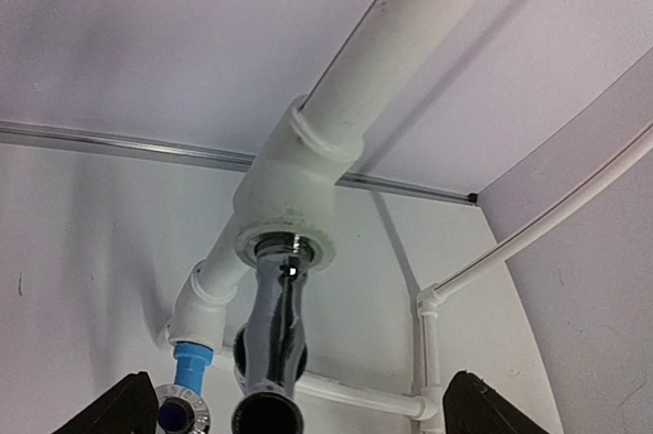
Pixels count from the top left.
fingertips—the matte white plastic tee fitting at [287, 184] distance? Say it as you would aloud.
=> seven centimetres
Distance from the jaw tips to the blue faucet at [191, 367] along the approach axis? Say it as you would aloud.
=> nine centimetres
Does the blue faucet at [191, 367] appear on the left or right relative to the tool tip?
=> left
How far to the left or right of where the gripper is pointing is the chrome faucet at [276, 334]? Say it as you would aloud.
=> left: one centimetre
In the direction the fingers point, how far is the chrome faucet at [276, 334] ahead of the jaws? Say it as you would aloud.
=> two centimetres
